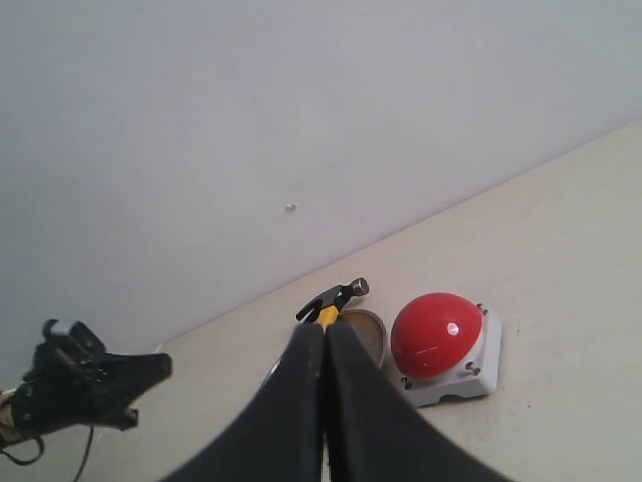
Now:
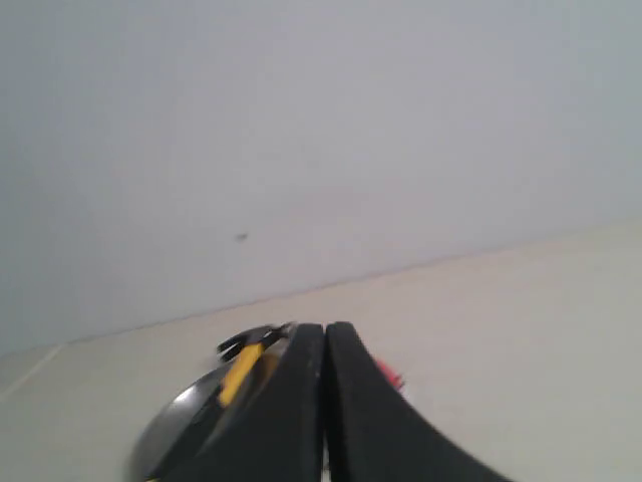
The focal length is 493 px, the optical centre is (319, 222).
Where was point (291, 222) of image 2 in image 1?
[337, 178]
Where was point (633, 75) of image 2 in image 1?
out of view
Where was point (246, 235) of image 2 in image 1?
[297, 203]
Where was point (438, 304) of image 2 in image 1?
[507, 224]
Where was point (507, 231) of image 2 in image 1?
[566, 128]
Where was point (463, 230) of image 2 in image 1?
[518, 140]
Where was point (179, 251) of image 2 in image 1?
[238, 234]
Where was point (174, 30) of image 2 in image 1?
[171, 18]
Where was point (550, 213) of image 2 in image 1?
[611, 96]
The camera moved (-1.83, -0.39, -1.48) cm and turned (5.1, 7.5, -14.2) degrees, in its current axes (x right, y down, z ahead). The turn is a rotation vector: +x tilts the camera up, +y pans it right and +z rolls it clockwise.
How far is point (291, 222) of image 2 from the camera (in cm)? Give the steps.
In image 1: (337, 178)
Lens distortion: small
Corrected for the turn = (337, 178) rotated by (-5.1, -7.5, 14.2) degrees = (278, 219)
Disparity in x = 278 - 291 = -13 px
Pixels from centre = 278 - 319 = -41 px
Depth = (focal length · move right - pixels from centre · move ahead) / disparity = (493 · (-1.83) - (-41) · (-1.48)) / (-13) = (-902.19 - 60.68) / (-13) = -962.87 / (-13) = 74.1 cm
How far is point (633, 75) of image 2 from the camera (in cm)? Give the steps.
In image 1: out of view, so can't triangulate
Depth by eye ≈ 57.1 cm
